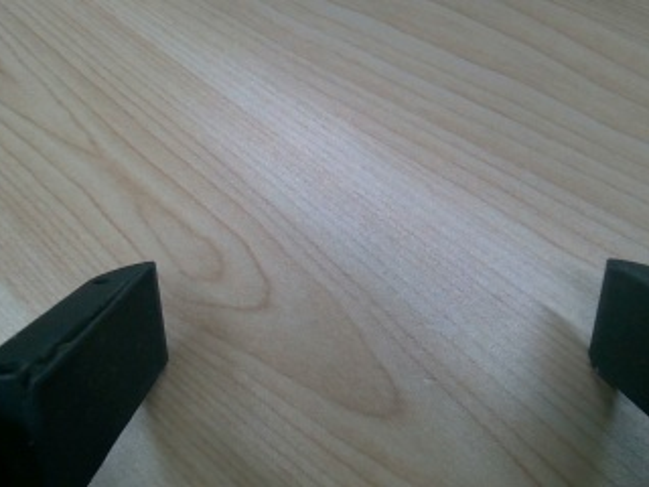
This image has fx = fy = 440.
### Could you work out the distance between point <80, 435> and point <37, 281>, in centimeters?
~6.0 centimeters.

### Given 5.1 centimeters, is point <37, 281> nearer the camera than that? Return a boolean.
False

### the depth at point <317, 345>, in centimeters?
~9.7 centimeters.

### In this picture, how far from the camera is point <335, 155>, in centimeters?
~12.0 centimeters.

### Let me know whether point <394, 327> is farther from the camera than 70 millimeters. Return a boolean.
True

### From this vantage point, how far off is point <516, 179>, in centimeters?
~11.6 centimeters.

